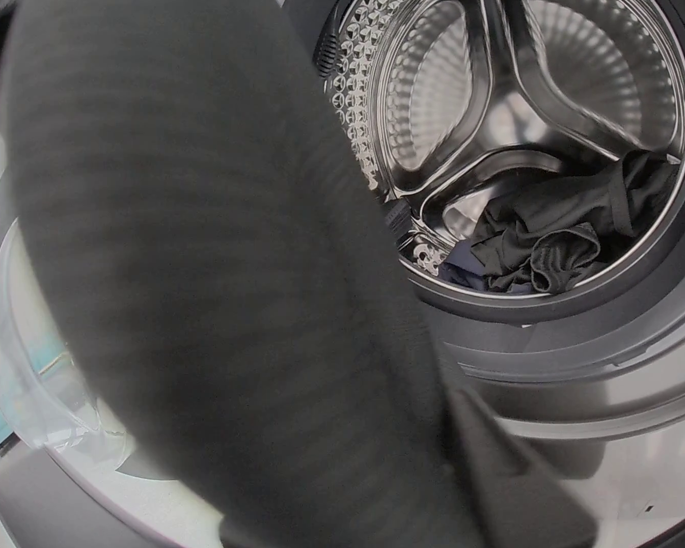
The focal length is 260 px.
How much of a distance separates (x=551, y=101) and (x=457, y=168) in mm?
176

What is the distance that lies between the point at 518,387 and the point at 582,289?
0.085 metres

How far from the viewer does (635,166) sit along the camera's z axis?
0.106 meters

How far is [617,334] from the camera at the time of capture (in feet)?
0.304

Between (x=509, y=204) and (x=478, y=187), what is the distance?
0.460 ft

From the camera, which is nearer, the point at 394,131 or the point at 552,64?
the point at 552,64

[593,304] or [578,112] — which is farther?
[578,112]

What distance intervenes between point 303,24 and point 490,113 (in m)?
0.274

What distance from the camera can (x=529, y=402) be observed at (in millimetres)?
151

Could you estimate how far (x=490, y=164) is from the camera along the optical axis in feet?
1.057

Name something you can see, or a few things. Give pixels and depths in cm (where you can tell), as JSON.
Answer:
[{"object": "dark garment", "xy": [196, 258]}, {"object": "drum", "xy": [533, 77], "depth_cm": 21.7}]

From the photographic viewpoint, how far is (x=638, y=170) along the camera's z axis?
10.5 centimetres

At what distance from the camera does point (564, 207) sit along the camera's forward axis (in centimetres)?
16.3

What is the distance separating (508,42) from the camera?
216mm

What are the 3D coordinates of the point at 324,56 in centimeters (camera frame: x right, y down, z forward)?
(-2.4, -18.0, 18.1)

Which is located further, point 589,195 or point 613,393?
point 589,195

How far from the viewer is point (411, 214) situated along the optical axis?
47.1cm

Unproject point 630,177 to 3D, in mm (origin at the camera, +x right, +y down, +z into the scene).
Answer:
(201, -64, 109)
